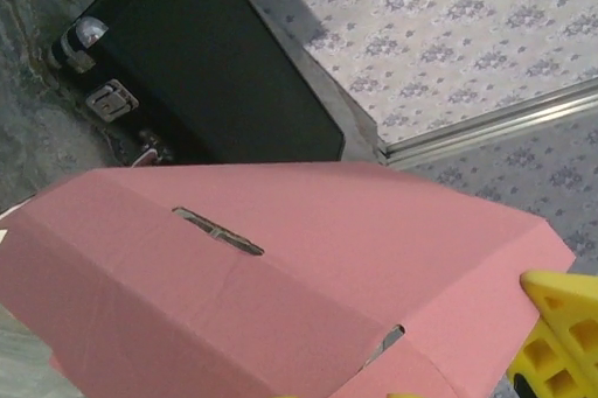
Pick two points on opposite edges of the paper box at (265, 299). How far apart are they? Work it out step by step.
True size ~ 16.3 cm
Edges: (18, 209), (495, 384)
Apparent size = sqrt((495 - 18)**2 + (384 - 209)**2) = 508 px
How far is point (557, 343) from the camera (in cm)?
16.4
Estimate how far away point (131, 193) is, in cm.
16.0
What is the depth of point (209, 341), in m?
0.115
